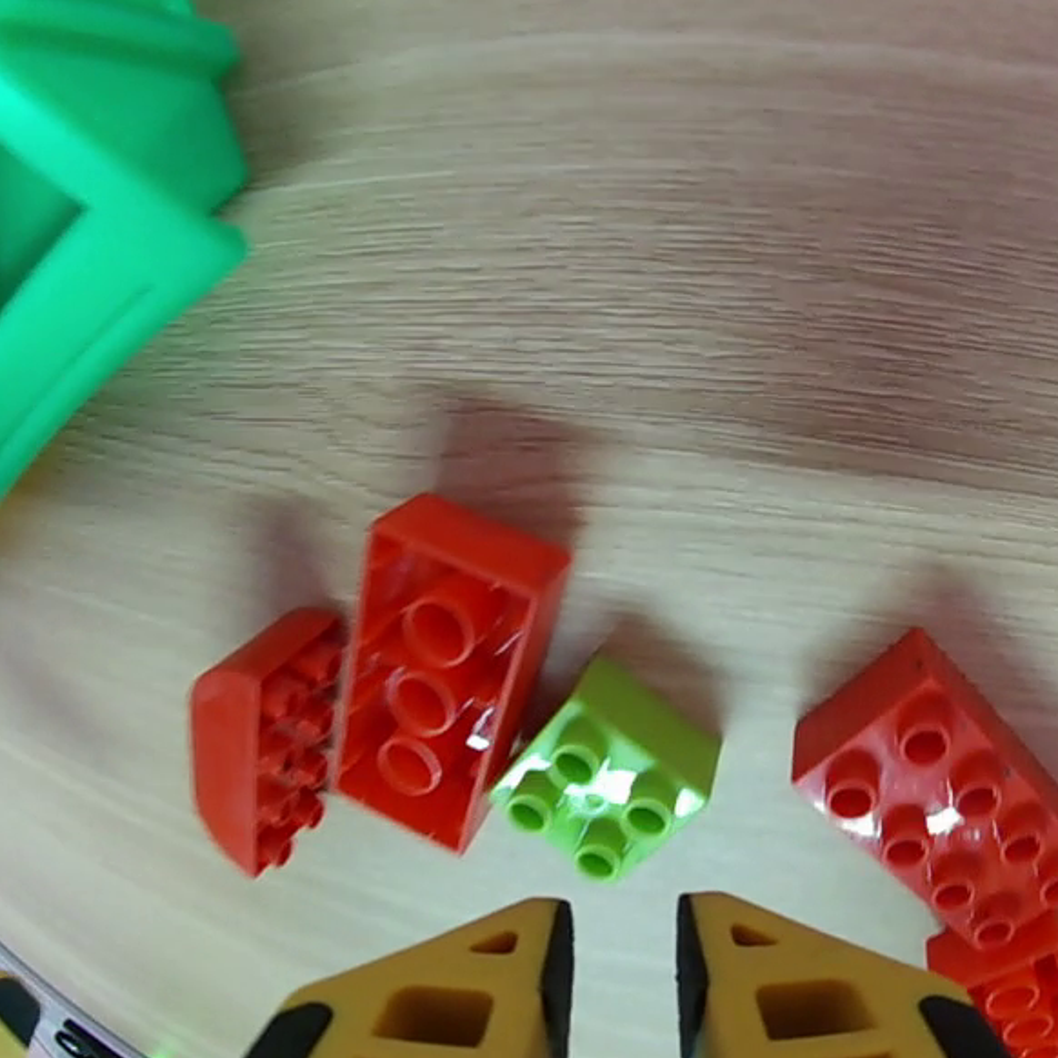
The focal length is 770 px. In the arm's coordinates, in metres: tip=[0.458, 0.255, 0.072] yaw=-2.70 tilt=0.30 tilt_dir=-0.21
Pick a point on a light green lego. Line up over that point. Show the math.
Light green lego: at (617, 775)
Going straight down, the gripper lands at: (690, 748)
Offset right in the image ≈ -0.012 m
Offset up in the image ≈ -0.003 m
Image right, in the arm's axes = (cos(yaw), sin(yaw)) = (cos(-2.70), sin(-2.70)) = (-0.904, -0.427)
Image up, in the arm's axes = (-sin(yaw), cos(yaw)) = (0.427, -0.904)
Move = offset right * image right + offset up * image up = -0.012 * (-0.904, -0.427) + (-0.003) * (0.427, -0.904) = (0.010, 0.008) m
Goal = tip + move = (0.458, 0.255) + (0.010, 0.008) = (0.468, 0.263) m
Length of the move = sqrt(0.010^2 + 0.008^2) = 0.013 m
Lined up before moving (within 0.02 m)? 0.013 < 0.02, so yes
